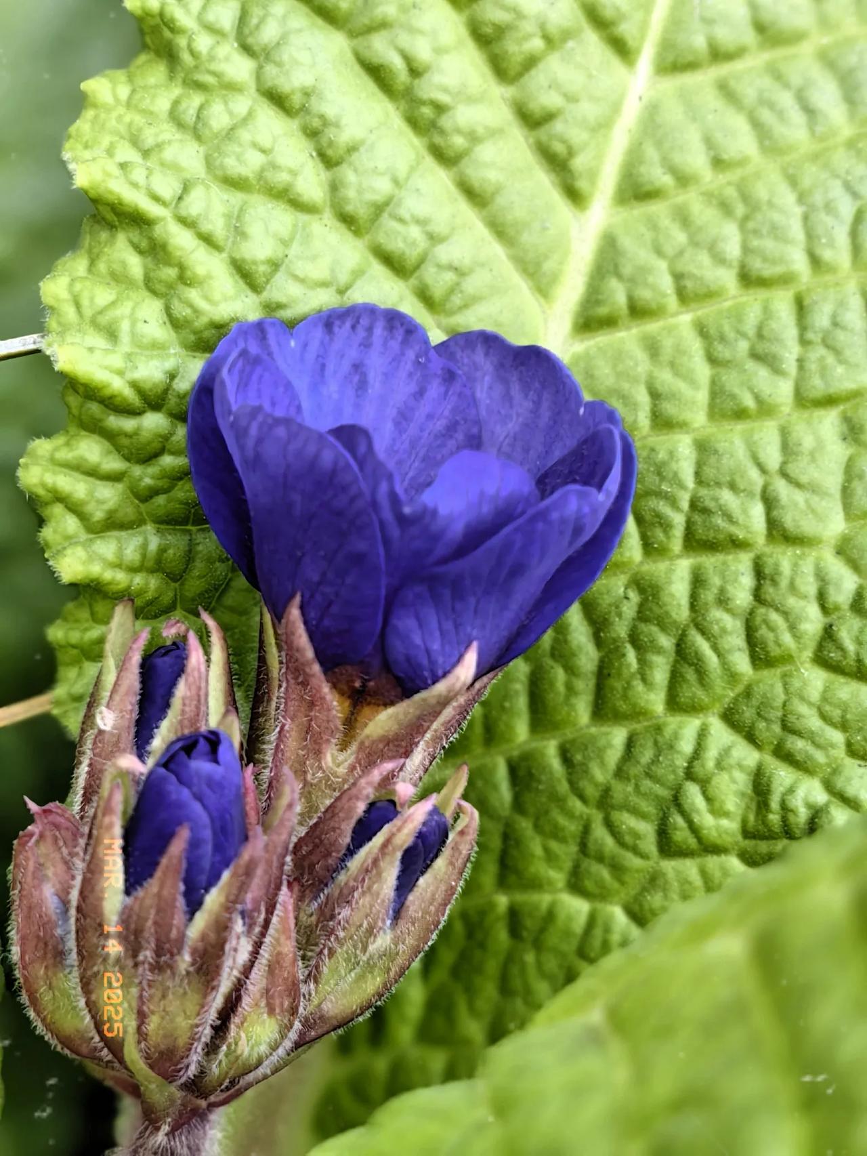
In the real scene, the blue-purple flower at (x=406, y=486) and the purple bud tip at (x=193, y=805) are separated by 1 inch, point to point.
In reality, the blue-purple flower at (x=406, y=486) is 1 inch wide.
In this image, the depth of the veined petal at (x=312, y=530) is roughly 4 inches.
